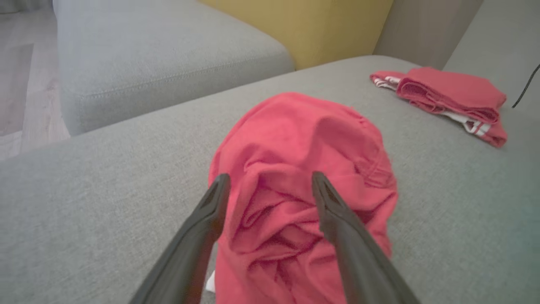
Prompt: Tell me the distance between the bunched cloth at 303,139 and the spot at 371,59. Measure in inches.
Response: 19.3 in.

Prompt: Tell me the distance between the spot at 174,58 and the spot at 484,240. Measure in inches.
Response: 22.0 in.

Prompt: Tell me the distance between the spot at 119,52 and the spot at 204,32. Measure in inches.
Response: 8.4 in.

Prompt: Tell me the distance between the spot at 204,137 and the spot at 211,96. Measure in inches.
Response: 4.3 in.

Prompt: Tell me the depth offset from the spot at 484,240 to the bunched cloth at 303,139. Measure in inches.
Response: -1.8 in.

